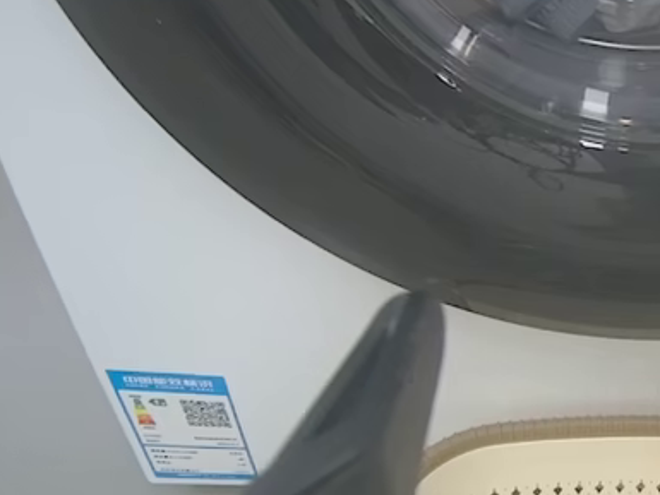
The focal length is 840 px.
Question: How far into the scene is point <134, 187>, counting from the camera? Answer in a sentence.
Answer: The camera is 44.0 centimetres from point <134, 187>.

Question: Guess how far point <201, 81> is from the lens. Answer in a sentence.
Answer: The depth is 35.3 centimetres.

Question: What's the distance from my viewpoint to point <321, 290>? Tell me briefly.
Answer: 46.4 centimetres, roughly.

Question: Distance of point <434, 77> from the lens? Tell me briefly.
Answer: Estimated at 36.7 centimetres.

Question: Can you tell if point <628, 113> is closer to the camera than point <172, 209>? Answer yes or no.
Answer: yes

Question: How far into the scene is point <396, 83>, counting from the camera? Answer in a sentence.
Answer: Point <396, 83> sits about 36.0 centimetres away.

